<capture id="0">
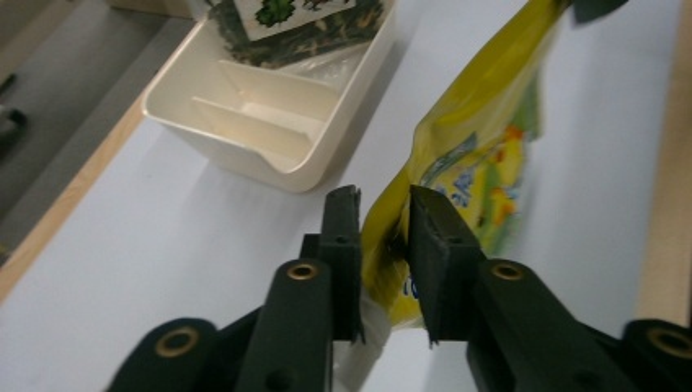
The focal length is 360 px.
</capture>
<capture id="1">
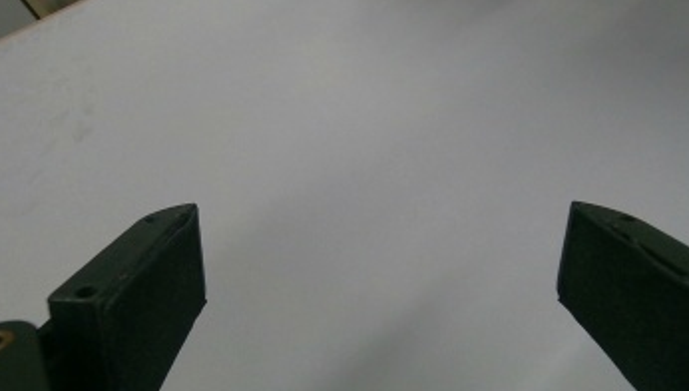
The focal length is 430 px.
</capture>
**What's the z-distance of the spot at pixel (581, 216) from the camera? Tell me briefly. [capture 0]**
Depth: 263mm.

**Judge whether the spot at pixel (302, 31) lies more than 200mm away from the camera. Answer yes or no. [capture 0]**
Yes

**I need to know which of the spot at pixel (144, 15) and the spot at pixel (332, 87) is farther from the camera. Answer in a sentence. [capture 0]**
The spot at pixel (144, 15) sits farther back.

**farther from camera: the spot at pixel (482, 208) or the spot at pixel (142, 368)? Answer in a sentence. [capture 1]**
The spot at pixel (482, 208) is farther.

